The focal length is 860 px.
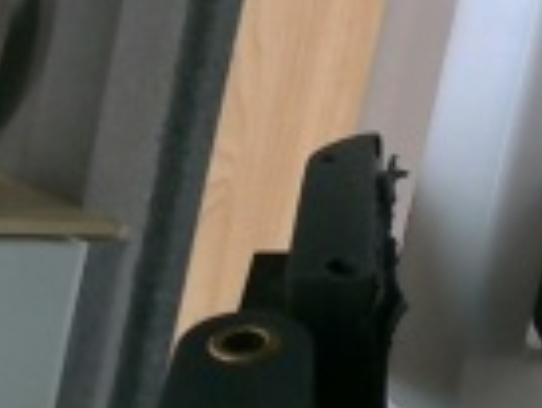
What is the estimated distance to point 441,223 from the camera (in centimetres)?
9.7

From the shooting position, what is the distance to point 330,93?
444mm

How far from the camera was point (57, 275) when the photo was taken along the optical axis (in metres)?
1.528

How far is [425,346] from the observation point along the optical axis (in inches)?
3.84

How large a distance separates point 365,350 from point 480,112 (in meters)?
0.030

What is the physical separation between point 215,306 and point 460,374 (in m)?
0.409

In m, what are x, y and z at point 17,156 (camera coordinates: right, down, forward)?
(-0.528, -0.104, 1.884)

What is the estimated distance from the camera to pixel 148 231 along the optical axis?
60.99 inches

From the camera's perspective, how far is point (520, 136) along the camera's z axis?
0.090m

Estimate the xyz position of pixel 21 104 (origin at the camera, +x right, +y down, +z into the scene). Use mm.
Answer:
(-524, -214, 1889)

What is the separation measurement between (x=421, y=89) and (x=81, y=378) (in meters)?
1.306

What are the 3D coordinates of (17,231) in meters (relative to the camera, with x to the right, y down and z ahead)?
(-0.410, 0.043, 1.469)

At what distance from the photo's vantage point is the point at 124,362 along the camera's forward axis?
157.7 centimetres

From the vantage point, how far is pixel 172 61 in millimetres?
1529

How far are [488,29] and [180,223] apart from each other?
1.406m

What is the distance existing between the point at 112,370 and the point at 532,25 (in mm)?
1577

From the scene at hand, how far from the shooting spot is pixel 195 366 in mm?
73
